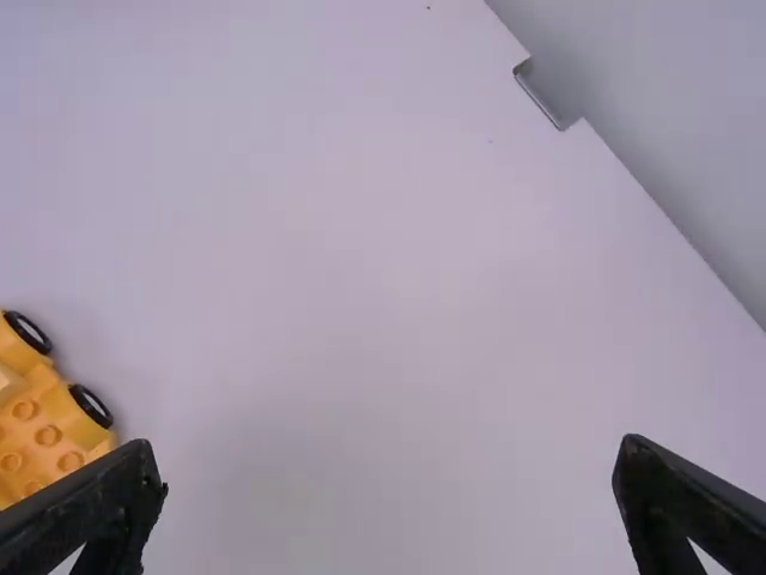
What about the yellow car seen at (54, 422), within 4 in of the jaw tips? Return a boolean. False
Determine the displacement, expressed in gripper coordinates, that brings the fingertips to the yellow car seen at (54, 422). Left: 6.0 in, down: 2.9 in, forward: 3.7 in
